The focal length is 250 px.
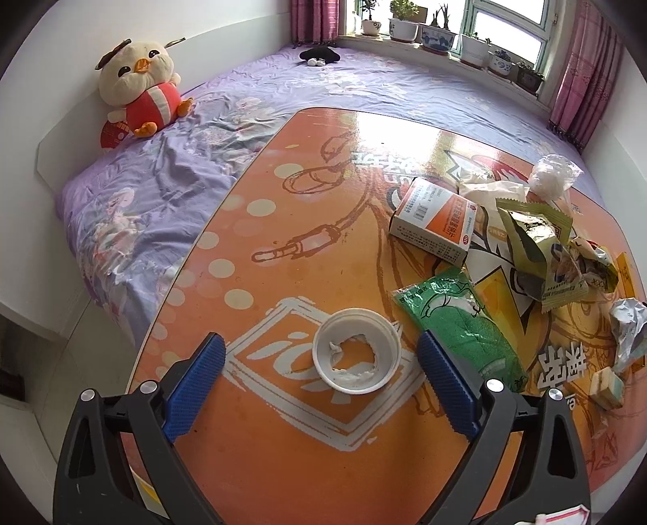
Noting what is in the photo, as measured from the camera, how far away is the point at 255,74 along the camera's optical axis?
1008mm

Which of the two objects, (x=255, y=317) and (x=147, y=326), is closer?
(x=255, y=317)

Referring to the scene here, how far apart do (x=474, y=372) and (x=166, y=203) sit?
0.653 metres

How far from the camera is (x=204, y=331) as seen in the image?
118mm

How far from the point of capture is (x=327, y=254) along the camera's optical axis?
143mm

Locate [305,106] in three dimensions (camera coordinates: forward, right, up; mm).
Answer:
(756, -63, 568)

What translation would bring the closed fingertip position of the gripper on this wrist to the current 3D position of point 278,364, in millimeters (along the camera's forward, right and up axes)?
(-21, -21, -12)

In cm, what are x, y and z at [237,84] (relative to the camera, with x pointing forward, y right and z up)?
(91.3, -41.3, 87.6)

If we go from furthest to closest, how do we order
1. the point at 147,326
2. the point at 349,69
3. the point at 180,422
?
1. the point at 349,69
2. the point at 147,326
3. the point at 180,422

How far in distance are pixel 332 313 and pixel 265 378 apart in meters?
0.046

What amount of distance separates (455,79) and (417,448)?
1.701 metres

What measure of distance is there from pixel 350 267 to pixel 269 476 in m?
0.117

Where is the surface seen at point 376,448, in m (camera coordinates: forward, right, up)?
(0.088, 0.024, -0.082)

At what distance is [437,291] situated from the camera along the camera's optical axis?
0.417 feet

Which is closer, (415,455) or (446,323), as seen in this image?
(415,455)

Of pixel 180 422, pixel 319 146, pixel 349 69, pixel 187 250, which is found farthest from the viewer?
pixel 349 69

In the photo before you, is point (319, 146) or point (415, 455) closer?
point (415, 455)

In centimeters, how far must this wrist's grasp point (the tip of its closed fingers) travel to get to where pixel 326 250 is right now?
4.6

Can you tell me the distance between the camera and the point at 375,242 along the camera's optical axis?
0.148 metres

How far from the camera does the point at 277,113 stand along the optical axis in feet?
2.377

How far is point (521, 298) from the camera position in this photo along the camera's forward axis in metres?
0.124

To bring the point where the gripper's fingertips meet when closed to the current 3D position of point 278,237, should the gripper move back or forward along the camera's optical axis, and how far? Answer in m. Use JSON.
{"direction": "forward", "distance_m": 0.020}

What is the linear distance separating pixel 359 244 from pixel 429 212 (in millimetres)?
48

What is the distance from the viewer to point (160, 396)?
62 millimetres

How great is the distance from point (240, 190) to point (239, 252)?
0.060m

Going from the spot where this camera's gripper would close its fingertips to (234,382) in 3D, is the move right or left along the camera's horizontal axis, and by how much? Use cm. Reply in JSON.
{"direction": "left", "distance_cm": 4.2}

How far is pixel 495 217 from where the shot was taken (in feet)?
0.533
